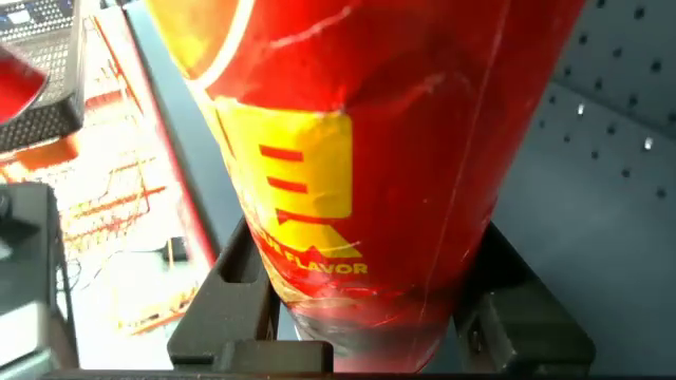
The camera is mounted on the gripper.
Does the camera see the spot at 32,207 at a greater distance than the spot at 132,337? no
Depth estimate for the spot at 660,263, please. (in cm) 24.3 cm
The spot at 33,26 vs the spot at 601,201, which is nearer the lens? the spot at 601,201
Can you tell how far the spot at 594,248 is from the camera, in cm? 25.2 cm
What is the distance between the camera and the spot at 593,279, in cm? 23.6 cm
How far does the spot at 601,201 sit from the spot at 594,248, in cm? 4.5 cm
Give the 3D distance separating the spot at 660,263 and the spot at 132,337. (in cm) 106.3 cm
